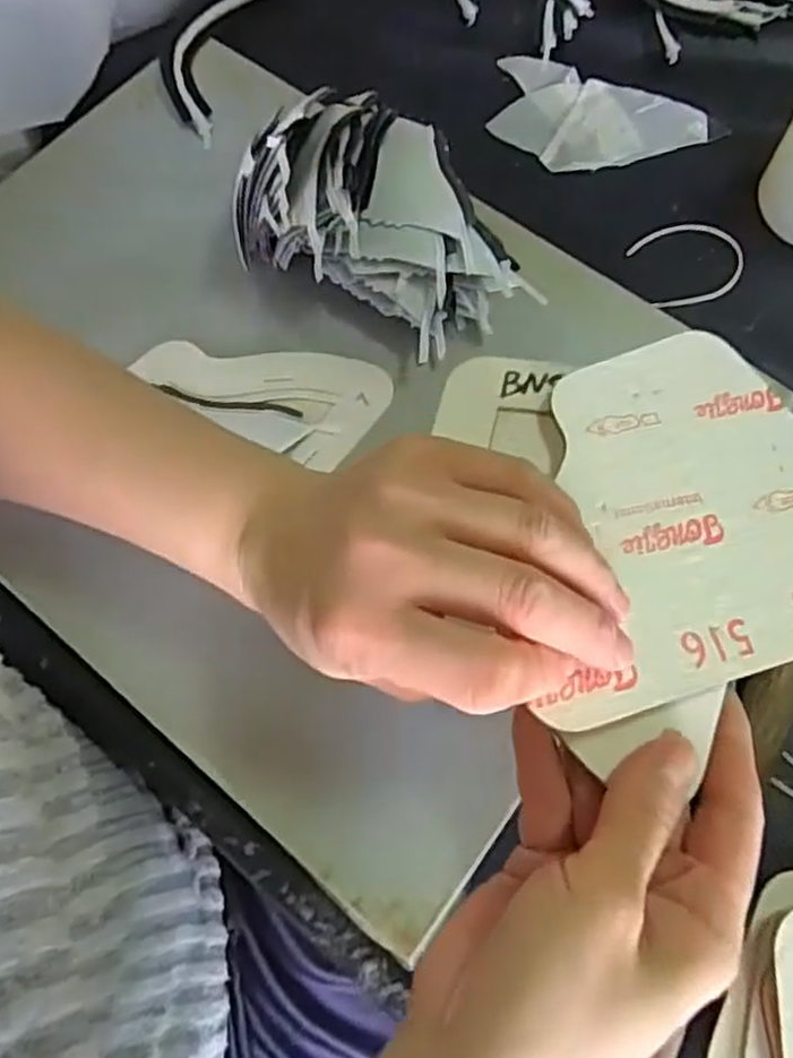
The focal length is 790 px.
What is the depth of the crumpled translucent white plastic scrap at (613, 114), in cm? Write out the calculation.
Edge pixels: (497, 65), (710, 133)
Physical size: about 13.0 cm
Size in pixels = sqrt((710 - 497)^2 + (133 - 65)^2) = 224 px
Depth = focal length * physical size / size in pixels = 790 * 13.0 / 224 = 45.8 cm
